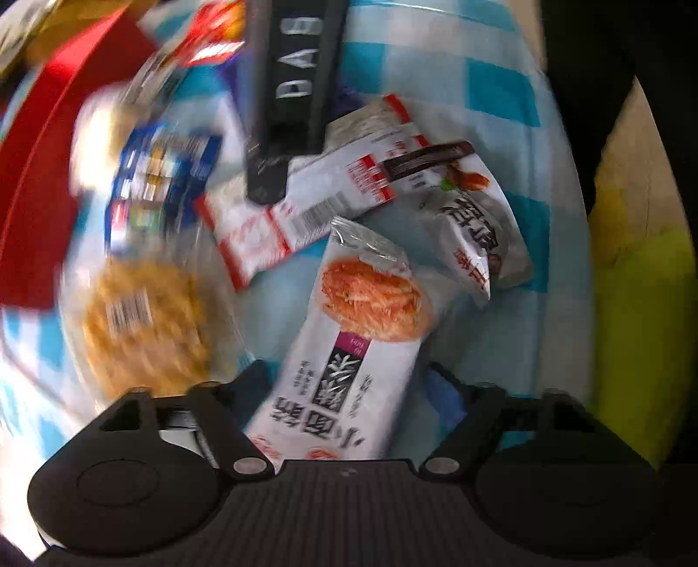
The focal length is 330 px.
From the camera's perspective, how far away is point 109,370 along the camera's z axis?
0.477 feet

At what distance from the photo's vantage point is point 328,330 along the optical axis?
0.142 meters

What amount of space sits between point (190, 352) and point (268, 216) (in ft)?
0.271

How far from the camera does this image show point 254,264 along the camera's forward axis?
16.3 cm

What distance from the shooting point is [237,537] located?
0.040 m

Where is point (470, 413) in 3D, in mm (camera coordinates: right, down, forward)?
(33, 32, 81)

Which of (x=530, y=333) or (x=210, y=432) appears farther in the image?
(x=530, y=333)

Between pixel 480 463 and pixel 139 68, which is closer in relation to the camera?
pixel 480 463

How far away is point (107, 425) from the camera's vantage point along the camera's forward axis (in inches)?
2.64

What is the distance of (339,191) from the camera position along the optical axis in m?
0.158

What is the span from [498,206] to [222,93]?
0.199m

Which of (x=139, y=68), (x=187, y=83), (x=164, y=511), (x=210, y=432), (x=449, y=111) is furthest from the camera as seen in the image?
(x=139, y=68)

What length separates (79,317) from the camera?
188mm

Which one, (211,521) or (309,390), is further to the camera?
(309,390)

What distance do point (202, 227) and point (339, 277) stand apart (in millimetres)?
92

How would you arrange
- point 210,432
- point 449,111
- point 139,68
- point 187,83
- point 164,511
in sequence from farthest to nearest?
1. point 139,68
2. point 187,83
3. point 449,111
4. point 210,432
5. point 164,511

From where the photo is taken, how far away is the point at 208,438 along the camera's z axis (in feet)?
0.228

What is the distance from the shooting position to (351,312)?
0.140 meters

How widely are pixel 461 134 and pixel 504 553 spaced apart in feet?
0.593

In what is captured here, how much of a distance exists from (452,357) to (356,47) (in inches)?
8.12

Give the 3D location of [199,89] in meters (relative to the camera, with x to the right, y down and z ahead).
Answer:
(-0.115, -0.159, 0.197)

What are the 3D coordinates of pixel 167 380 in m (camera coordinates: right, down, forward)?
(-0.097, 0.046, 0.153)

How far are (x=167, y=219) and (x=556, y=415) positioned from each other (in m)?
0.214
